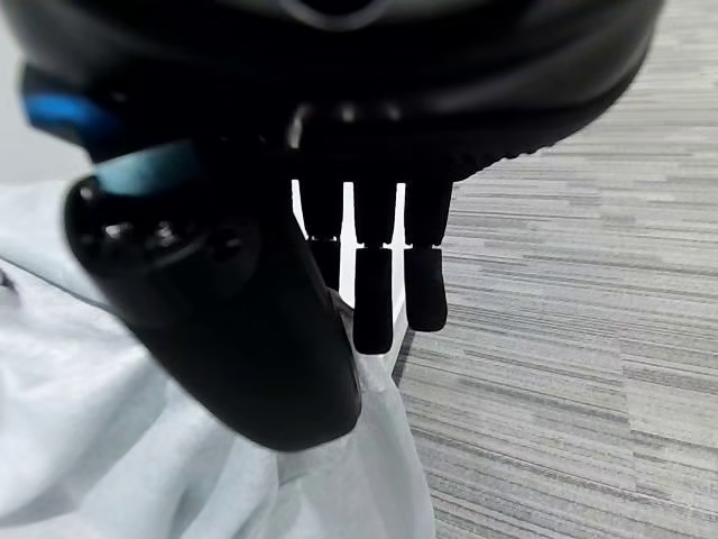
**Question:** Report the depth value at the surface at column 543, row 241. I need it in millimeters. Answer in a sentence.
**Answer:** It's roughly 883 mm from the lens.

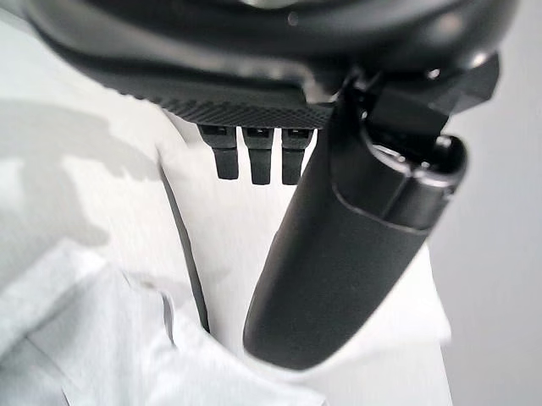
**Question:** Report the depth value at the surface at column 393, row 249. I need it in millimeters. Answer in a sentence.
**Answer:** It's roughly 61 mm from the lens.

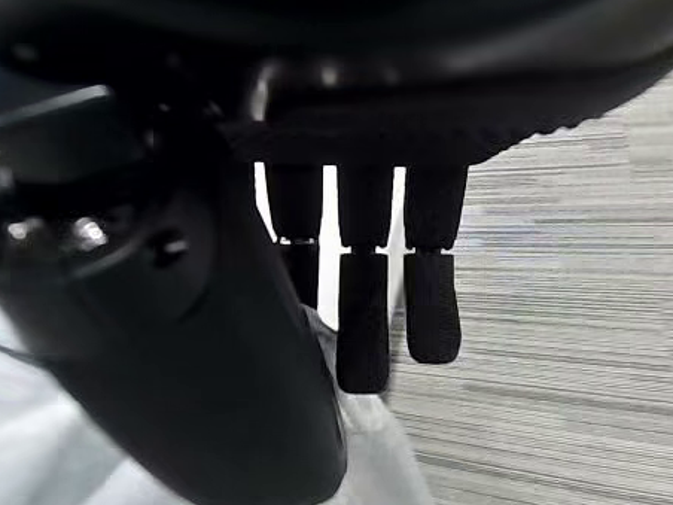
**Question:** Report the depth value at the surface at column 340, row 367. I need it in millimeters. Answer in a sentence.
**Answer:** It's roughly 132 mm from the lens.

